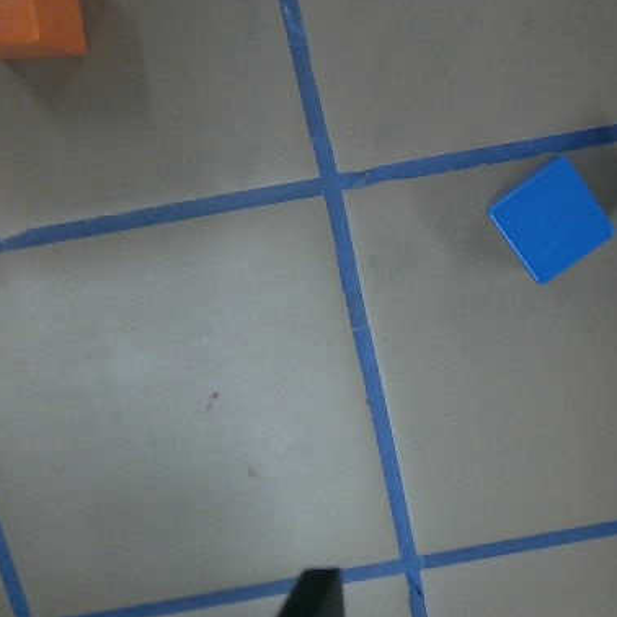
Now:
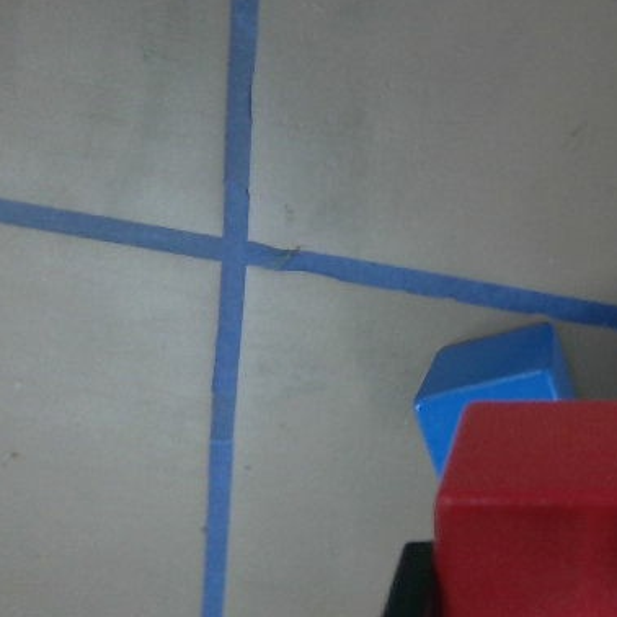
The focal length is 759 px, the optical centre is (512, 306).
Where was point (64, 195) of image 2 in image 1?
[206, 186]
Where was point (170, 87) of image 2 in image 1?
[258, 87]
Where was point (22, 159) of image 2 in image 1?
[171, 171]
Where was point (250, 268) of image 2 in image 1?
[345, 192]
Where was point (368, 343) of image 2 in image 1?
[438, 216]
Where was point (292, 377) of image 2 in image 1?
[395, 261]
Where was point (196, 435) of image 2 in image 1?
[341, 329]
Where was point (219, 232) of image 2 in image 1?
[317, 175]
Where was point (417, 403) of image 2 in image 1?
[490, 212]
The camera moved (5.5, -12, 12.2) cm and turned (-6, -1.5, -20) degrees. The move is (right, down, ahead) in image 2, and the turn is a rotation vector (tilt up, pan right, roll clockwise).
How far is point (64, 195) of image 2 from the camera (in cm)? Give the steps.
Match in image 1: (206, 186)
Lens distortion: small
With the camera's turn undone = (206, 186) rotated by (6, 1.5, 20) degrees = (294, 9)
Shift in x = 294 - 64 = 230 px
Pixels from centre = 294 - 512 = -218 px
Depth = (focal length · move right - pixels from centre · move ahead) / shift = (759 · 5.5 - (-218) · 12.2) / 230 = (4174.5 - (-2659.6)) / 230 = 6834.1 / 230 = 29.7 cm
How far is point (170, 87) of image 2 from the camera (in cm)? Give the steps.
Match in image 1: (258, 87)
Lens distortion: small
With the camera's turn undone = (258, 87) rotated by (6, 1.5, 20) degrees = (376, -73)
Shift in x = 376 - 170 = 206 px
Pixels from centre = 376 - 512 = -136 px
Depth = (focal length · move right - pixels from centre · move ahead) / shift = (759 · 5.5 - (-136) · 12.2) / 206 = (4174.5 - (-1659.2)) / 206 = 5833.7 / 206 = 28.3 cm
